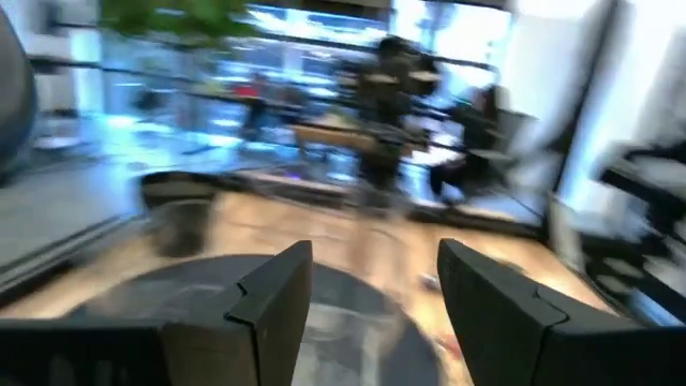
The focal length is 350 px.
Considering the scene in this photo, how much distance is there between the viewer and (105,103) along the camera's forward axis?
3998 mm

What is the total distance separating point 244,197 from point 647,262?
0.86 meters

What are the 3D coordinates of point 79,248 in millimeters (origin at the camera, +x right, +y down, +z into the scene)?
(-355, 69, 459)

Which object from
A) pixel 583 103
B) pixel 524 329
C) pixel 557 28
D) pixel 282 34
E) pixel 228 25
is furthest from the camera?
pixel 282 34

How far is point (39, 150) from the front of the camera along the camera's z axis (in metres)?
3.30

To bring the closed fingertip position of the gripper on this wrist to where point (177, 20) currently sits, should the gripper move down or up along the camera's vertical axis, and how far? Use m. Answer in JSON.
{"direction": "up", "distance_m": 0.220}

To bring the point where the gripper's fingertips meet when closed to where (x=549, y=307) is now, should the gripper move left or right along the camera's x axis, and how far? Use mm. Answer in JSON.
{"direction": "right", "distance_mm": 28}

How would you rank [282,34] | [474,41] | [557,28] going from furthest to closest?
[282,34], [474,41], [557,28]

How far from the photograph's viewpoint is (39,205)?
2.40m

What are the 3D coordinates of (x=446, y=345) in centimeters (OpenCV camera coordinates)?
(10.7, 15.8, 36.7)

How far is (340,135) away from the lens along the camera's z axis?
2.02 m

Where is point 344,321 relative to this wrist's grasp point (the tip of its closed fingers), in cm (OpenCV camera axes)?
(-1.1, 12.2, 28.4)

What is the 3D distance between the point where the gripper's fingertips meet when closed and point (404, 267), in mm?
455

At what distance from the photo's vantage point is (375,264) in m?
0.54

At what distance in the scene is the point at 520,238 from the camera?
0.76 meters

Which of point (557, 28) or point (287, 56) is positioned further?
point (287, 56)

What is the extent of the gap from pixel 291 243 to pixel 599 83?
63.7cm

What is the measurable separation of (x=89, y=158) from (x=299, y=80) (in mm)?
2358

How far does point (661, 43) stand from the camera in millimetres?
2435

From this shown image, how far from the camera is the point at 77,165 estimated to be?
11.035 ft

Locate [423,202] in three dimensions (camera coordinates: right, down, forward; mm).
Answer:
(180, 13, 799)

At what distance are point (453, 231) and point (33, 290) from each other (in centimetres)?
67.9

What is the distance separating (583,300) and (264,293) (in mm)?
611

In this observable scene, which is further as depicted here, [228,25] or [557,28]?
[557,28]

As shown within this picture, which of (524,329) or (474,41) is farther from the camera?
(474,41)

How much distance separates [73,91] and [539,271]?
4702 millimetres

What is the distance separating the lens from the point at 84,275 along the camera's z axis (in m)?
0.41
